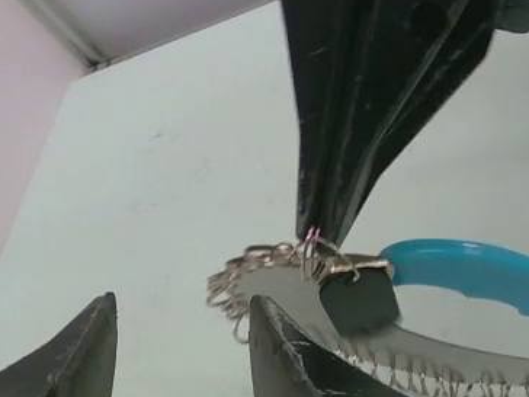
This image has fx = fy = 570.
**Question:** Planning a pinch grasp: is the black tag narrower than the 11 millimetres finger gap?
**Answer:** no

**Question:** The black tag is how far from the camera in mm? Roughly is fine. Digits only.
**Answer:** 186

